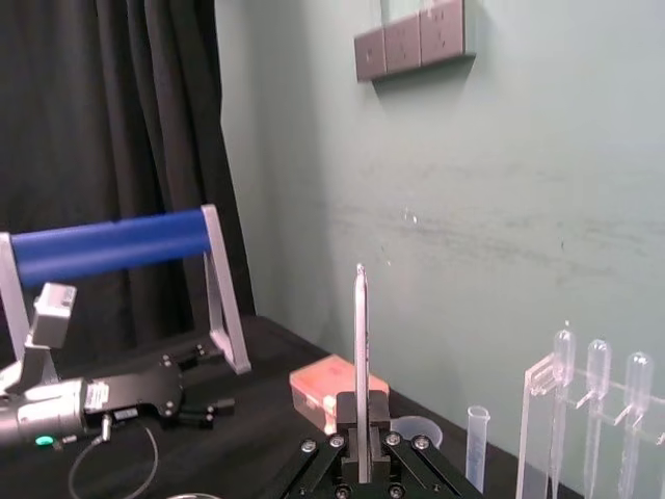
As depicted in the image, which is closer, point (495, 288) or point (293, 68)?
point (495, 288)

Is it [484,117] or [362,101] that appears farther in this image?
[362,101]

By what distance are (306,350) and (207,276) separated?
22.6 centimetres

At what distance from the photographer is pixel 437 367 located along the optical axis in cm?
91.0

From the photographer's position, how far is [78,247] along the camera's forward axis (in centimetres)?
58.1

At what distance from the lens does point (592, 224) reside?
591 mm

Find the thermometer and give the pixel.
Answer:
(361, 353)

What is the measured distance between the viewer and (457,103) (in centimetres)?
72.1

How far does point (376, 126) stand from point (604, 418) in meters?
0.733

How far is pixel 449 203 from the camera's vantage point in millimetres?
784

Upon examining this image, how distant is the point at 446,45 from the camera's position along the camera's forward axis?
0.671 metres

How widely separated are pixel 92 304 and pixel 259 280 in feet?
1.897

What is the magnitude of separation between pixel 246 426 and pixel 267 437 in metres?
0.041

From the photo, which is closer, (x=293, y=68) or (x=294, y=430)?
(x=294, y=430)

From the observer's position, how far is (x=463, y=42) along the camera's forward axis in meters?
0.647

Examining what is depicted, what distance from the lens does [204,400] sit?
0.621 m

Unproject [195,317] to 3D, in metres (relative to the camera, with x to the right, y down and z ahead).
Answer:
(-0.356, 0.156, 1.034)

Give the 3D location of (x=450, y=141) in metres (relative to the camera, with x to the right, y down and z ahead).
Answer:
(0.209, -0.210, 0.751)
